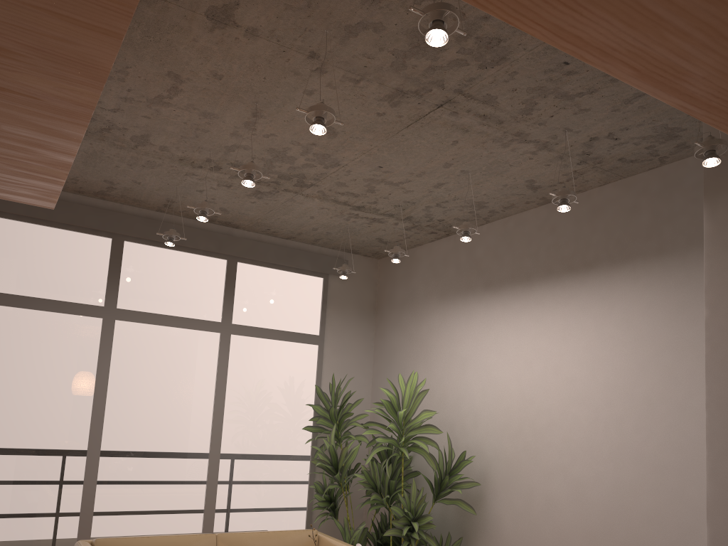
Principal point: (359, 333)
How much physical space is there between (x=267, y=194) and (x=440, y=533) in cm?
316

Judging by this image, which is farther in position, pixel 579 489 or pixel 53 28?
pixel 579 489

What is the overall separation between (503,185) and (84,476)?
3977mm

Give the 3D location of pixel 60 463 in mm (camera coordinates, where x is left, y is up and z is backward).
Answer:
(2384, -1037, -5006)

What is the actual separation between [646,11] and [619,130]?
2073mm

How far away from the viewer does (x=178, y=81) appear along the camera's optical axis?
3290mm

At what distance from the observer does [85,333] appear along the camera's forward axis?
5.18 m

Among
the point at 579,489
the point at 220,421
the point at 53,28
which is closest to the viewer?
the point at 53,28

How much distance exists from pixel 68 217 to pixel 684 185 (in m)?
4.55

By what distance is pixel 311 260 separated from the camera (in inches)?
247

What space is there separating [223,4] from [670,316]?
9.80ft

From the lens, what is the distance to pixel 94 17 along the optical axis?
1489mm

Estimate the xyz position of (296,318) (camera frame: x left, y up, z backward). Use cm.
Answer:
(62, 15, -618)

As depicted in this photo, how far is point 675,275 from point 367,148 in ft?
6.68

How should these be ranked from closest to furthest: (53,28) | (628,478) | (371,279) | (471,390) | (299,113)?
(53,28) < (299,113) < (628,478) < (471,390) < (371,279)

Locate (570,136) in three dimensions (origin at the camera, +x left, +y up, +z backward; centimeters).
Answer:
(-122, 114, -363)

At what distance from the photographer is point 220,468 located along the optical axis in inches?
223

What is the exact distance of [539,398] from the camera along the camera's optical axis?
15.0 ft

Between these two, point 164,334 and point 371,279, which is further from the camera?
point 371,279

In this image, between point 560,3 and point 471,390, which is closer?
point 560,3

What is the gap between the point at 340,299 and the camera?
21.2 ft

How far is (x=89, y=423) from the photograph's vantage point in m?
5.14

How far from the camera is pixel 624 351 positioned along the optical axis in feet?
13.2
